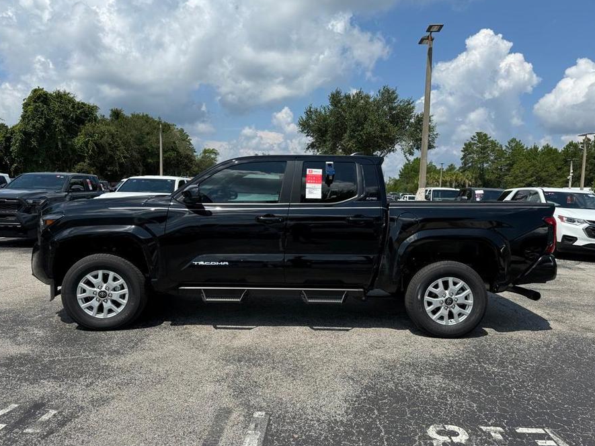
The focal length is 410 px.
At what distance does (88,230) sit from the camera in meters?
4.40

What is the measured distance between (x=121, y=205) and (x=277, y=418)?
2856 mm

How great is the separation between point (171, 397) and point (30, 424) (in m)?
0.90

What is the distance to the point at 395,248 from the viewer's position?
434 cm

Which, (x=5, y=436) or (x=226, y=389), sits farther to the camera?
(x=226, y=389)

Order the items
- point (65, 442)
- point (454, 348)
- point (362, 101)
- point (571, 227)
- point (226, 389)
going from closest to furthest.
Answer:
point (65, 442), point (226, 389), point (454, 348), point (571, 227), point (362, 101)

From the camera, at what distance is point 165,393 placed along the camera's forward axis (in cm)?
319

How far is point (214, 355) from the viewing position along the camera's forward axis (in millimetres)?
3900

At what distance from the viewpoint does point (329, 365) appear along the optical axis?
3694 mm

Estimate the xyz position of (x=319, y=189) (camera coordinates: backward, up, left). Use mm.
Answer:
(-4474, 368, -242)

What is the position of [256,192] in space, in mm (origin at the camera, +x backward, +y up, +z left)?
(-4544, 337, 450)

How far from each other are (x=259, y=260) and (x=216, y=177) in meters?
1.05

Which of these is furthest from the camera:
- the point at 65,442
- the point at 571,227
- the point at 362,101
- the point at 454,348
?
the point at 362,101

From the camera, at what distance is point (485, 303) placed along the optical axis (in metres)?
4.27

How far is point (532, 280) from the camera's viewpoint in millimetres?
4403

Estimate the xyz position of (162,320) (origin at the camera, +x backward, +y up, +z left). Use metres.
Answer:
(-4.91, -1.16, 1.61)

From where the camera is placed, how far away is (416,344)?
4.23m

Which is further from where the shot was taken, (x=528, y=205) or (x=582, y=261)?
(x=582, y=261)

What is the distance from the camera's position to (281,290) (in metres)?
4.45

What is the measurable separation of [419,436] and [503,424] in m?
0.63

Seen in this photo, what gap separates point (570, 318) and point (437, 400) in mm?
3178

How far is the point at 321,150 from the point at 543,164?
63533 millimetres

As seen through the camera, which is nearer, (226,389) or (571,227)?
(226,389)
